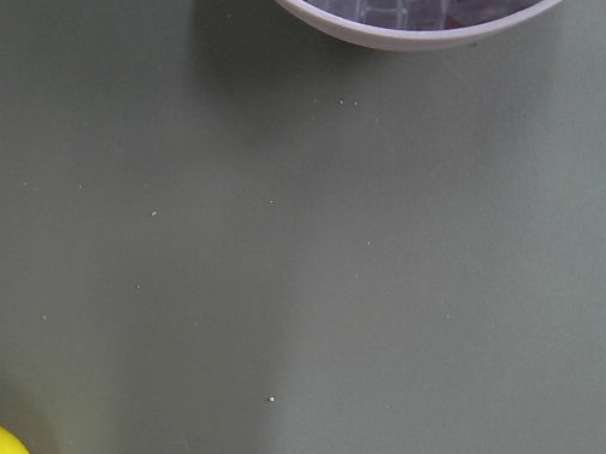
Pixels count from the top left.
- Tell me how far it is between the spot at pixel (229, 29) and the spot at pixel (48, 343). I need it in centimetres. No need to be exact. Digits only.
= 21
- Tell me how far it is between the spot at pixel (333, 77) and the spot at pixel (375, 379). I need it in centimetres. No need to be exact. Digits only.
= 17
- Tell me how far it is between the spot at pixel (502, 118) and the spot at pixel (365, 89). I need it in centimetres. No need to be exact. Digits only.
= 8
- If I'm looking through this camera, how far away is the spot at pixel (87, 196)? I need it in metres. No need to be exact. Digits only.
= 0.33
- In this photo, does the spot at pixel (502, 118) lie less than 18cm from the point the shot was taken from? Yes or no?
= No.
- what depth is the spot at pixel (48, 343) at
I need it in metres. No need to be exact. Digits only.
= 0.33
